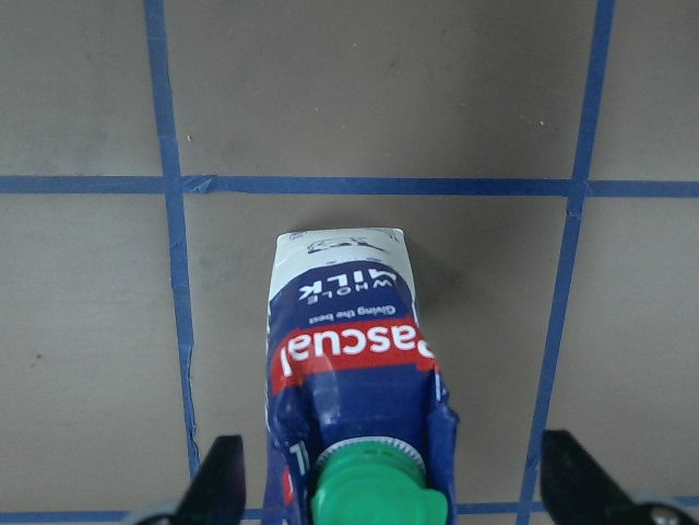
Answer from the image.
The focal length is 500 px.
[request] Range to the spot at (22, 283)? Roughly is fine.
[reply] 0.30 metres
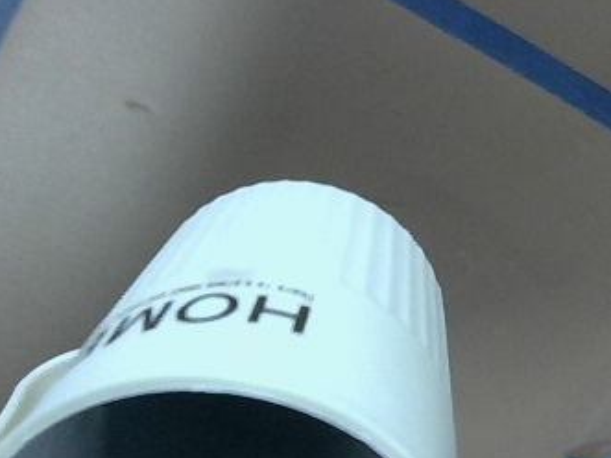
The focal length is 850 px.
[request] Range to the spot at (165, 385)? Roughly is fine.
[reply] 0.13 metres
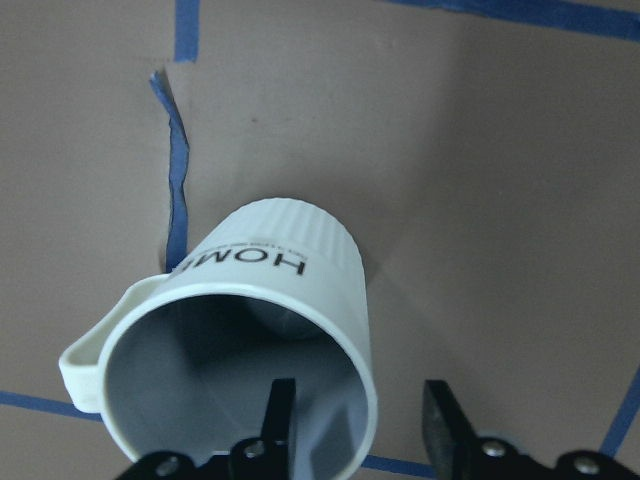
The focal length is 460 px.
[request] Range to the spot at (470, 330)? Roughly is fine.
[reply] 0.23 metres
